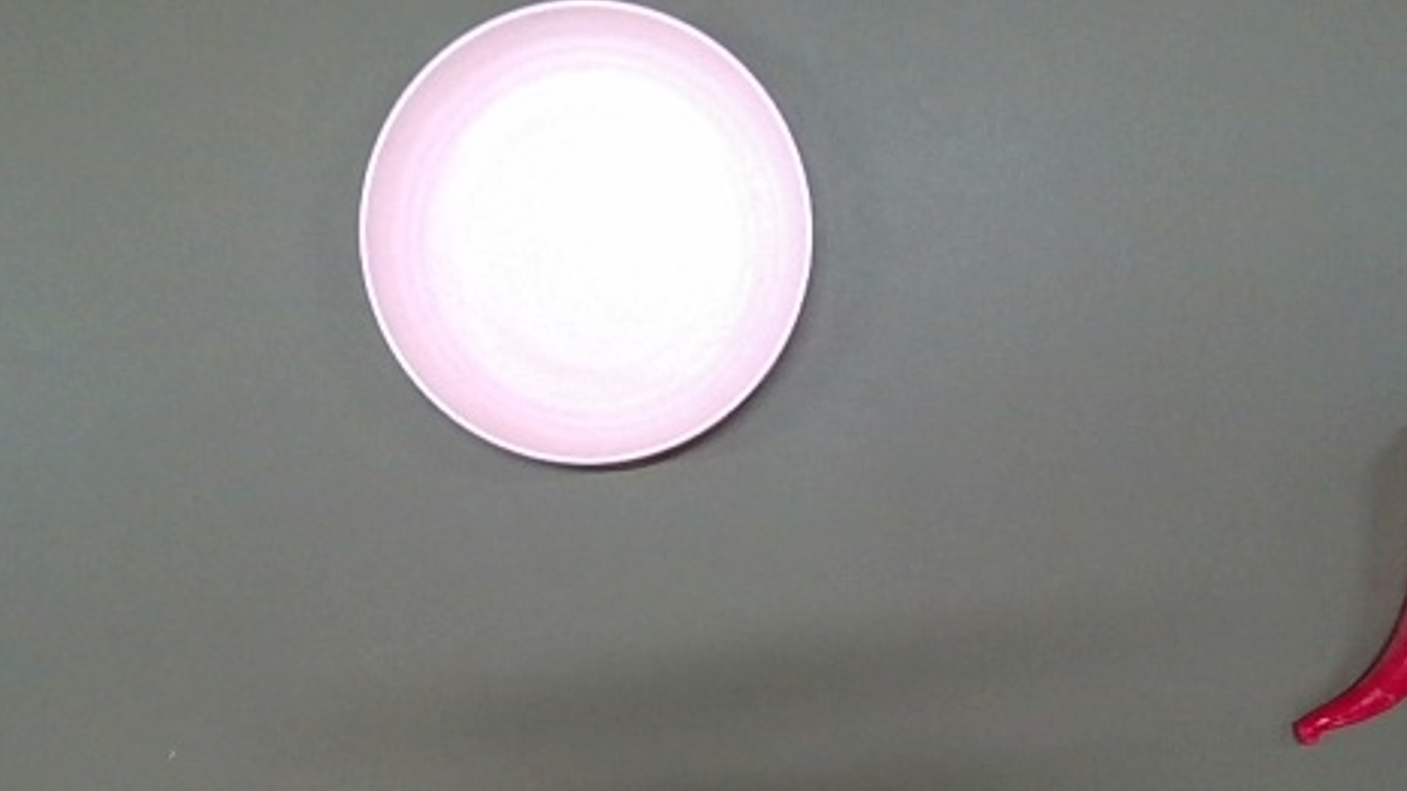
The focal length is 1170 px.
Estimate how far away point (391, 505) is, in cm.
54.7
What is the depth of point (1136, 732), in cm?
54.7
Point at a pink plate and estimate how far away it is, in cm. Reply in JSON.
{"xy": [587, 209], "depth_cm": 52.0}
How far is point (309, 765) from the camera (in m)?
0.564
